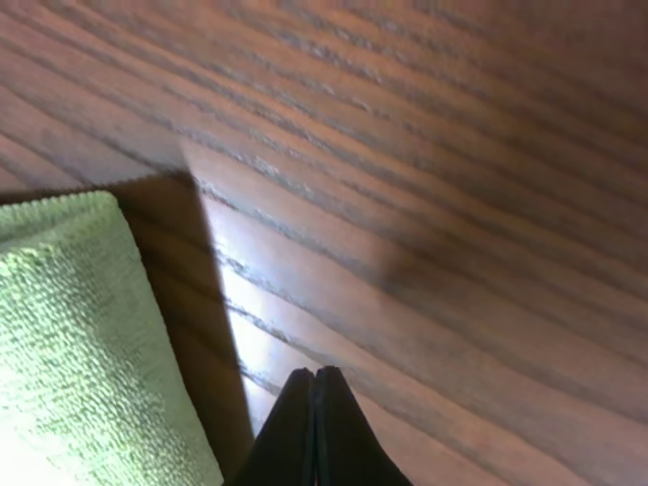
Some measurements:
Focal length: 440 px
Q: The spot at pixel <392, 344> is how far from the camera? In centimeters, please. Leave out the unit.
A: 12.4
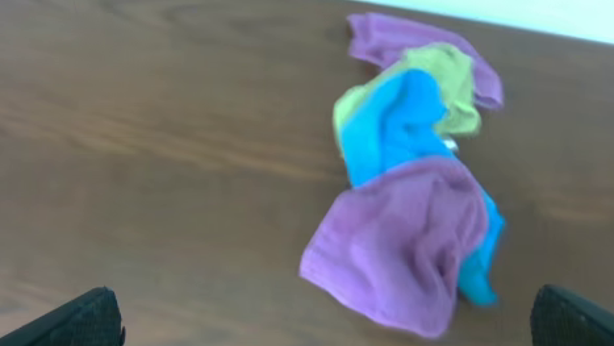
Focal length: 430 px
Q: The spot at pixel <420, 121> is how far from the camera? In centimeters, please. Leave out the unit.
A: 49.7
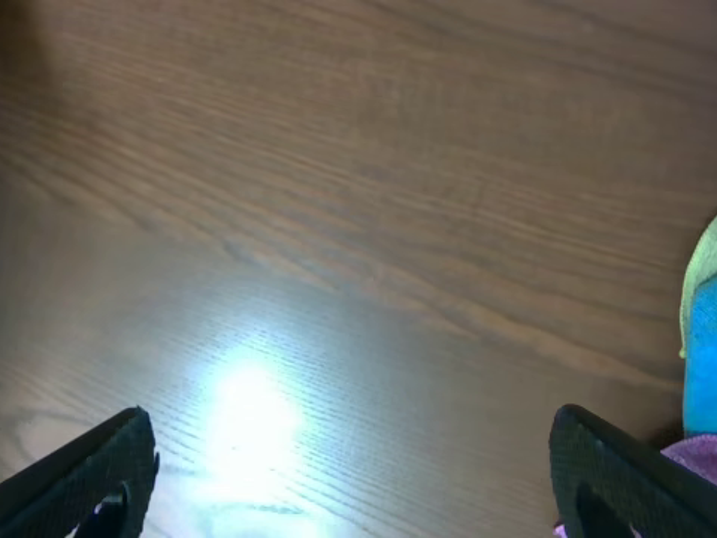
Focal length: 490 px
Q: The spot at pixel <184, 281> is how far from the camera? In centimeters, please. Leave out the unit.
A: 39.1
